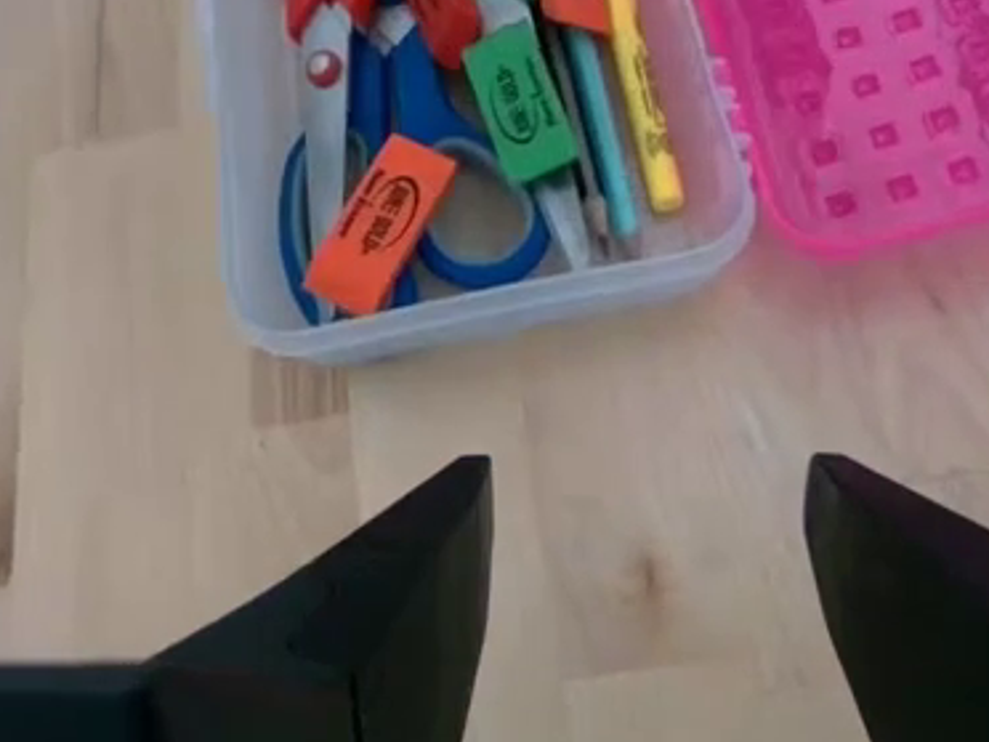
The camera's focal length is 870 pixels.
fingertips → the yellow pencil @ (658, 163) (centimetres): 15
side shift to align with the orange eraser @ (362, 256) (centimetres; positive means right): -6
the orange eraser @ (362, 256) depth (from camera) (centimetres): 22
